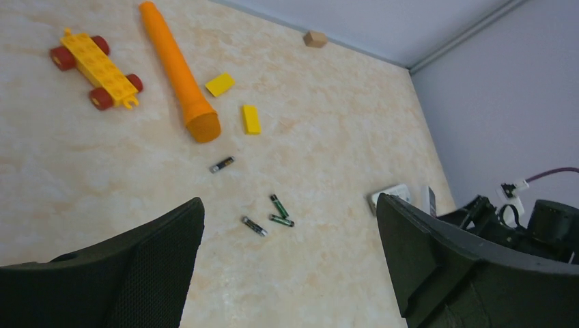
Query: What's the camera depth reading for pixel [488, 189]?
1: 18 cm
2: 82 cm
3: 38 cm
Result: 2
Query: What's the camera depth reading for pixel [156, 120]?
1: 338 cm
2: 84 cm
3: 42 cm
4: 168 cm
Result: 3
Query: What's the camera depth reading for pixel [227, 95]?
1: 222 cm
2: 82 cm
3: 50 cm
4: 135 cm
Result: 3
